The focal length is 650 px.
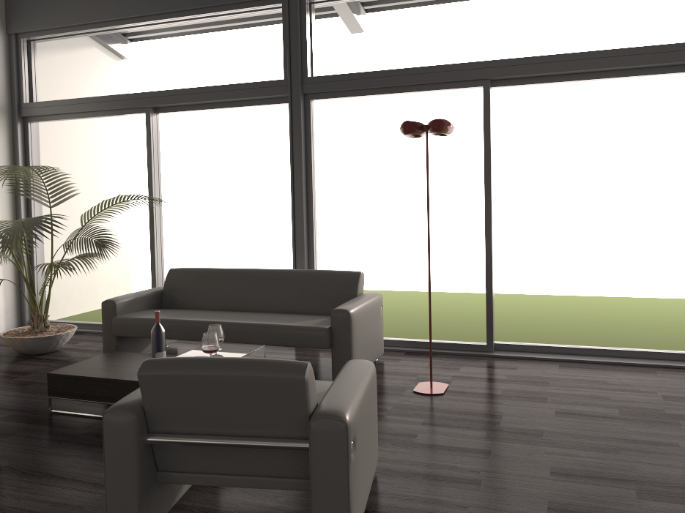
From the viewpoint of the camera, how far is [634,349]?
506 cm

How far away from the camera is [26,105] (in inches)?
261

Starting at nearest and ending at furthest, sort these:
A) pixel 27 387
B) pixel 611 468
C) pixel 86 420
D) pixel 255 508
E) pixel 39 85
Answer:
pixel 255 508
pixel 611 468
pixel 86 420
pixel 27 387
pixel 39 85

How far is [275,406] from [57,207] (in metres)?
5.88

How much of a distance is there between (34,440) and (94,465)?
0.60m

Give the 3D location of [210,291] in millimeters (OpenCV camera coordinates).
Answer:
(-1117, 296, 5513)

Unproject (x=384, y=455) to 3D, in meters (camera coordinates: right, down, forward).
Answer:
(0.21, 1.00, 3.32)

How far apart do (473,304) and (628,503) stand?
5030 millimetres

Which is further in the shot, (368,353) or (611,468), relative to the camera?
(368,353)

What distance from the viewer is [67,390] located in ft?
13.3

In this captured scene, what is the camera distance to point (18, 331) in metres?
5.79

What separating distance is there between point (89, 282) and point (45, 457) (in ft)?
15.6

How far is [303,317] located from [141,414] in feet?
8.15

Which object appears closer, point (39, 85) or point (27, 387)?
point (27, 387)

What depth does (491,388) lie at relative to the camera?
174 inches

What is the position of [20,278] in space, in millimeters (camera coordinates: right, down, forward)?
(-3390, 230, 6830)

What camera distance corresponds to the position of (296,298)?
5.24 metres

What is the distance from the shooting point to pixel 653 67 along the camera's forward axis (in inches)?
188

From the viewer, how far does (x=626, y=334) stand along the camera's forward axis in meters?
5.94

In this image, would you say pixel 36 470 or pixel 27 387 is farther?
pixel 27 387

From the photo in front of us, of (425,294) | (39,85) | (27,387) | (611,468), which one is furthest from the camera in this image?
(425,294)

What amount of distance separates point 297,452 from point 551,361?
316 cm

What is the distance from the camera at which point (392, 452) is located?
11.0ft
